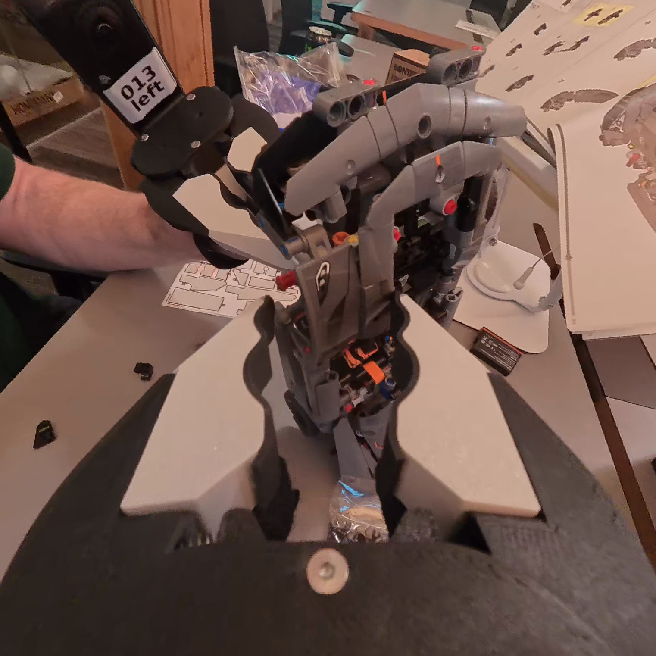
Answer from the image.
The distance between the lens and the surface at (x=486, y=324) is 18 inches.
Weighing the plastic bag located at (x=289, y=74) against the surface at (x=580, y=516) for camera distance, the nearer is the surface at (x=580, y=516).
The range from the camera to the surface at (x=510, y=304) is 19 inches.
Comparing the surface at (x=338, y=314) with the sticker sheet located at (x=222, y=288), the nearer to the camera is the surface at (x=338, y=314).
The surface at (x=335, y=504) is at a depth of 11 inches.
A straight line from the surface at (x=510, y=304) to the plastic bag located at (x=289, y=74) would be 20 inches long.
